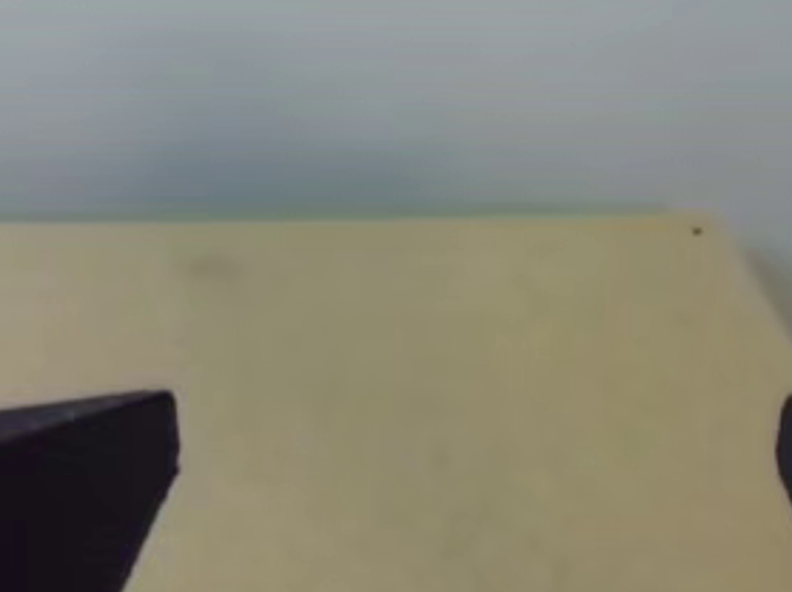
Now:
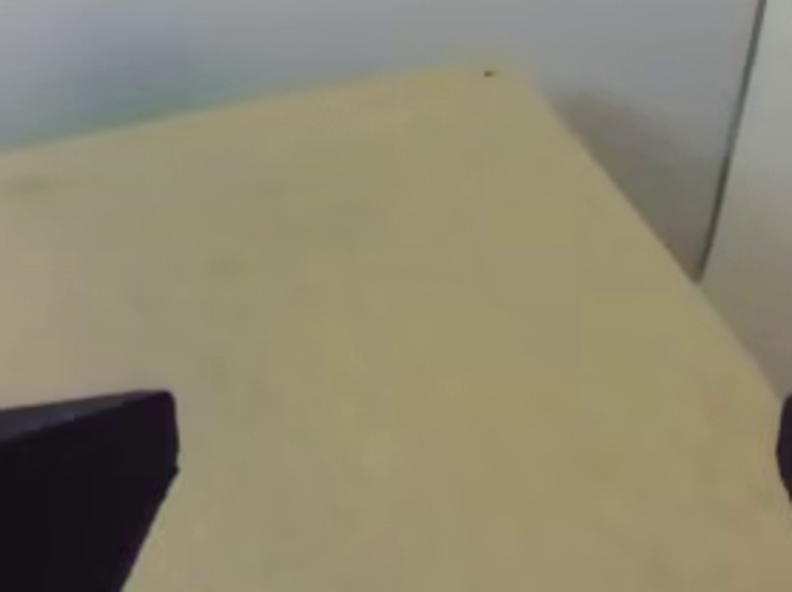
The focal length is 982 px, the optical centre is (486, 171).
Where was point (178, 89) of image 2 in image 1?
[369, 189]
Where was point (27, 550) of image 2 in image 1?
on the gripper
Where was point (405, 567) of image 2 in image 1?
out of view
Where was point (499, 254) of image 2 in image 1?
[704, 432]
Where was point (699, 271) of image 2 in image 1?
out of view
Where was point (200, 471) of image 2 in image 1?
out of view
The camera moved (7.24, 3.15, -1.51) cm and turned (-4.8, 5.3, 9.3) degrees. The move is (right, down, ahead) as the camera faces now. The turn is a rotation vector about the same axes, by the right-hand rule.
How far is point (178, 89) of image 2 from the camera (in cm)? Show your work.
Same point in image 1: (369, 189)
Lens distortion: too large to triangulate
Depth by eye ≈ 63.3 cm
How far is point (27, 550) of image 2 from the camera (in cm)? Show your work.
Same point in image 1: it moves with the camera, so can't triangulate
Depth by eye ≈ 7.3 cm
